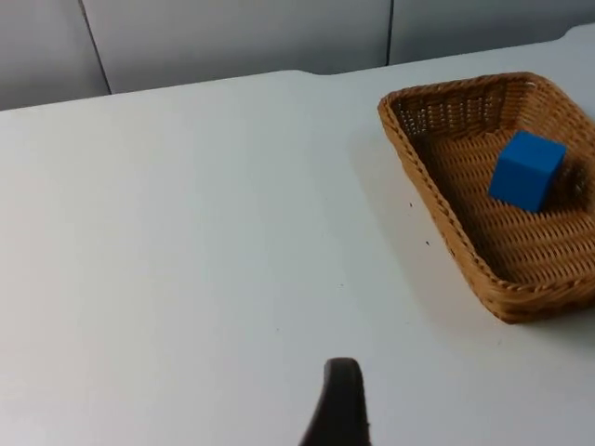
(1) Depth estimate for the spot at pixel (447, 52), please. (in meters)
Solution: 0.863 meters.
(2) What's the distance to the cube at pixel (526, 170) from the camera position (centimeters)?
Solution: 53.6 centimeters.
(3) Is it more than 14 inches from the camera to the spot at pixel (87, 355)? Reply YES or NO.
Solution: YES.
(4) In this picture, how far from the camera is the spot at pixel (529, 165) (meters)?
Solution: 0.532 meters.
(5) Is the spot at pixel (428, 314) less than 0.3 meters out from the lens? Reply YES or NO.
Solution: NO.
